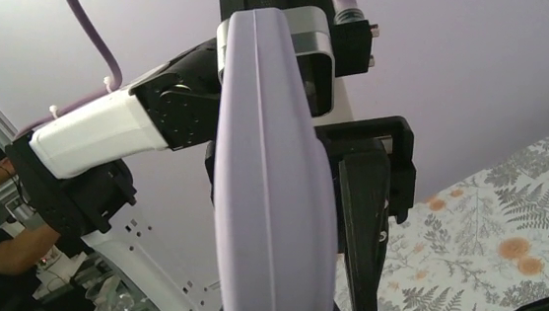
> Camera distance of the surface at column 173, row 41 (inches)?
28.2 in
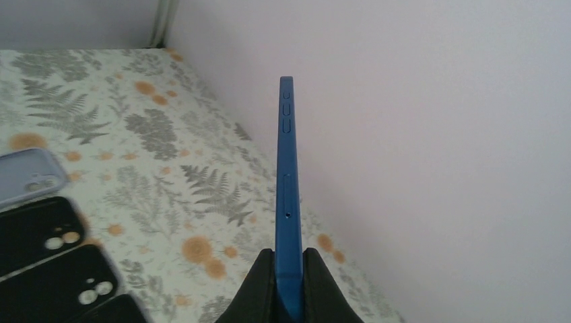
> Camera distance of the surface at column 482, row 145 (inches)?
16.1 in
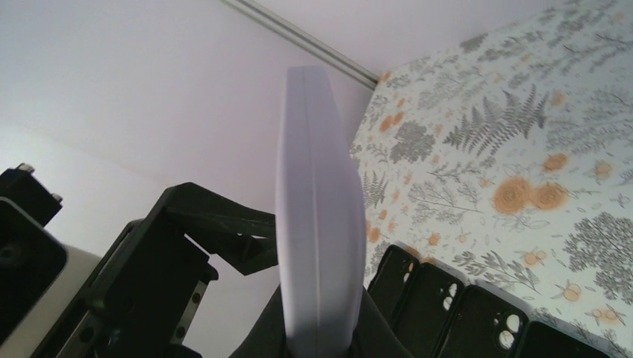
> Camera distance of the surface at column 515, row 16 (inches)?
18.2 in
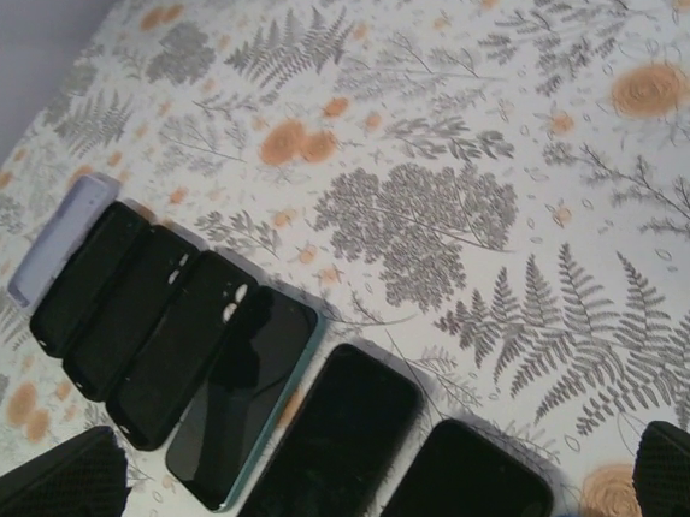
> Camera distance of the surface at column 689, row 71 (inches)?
11.7 in
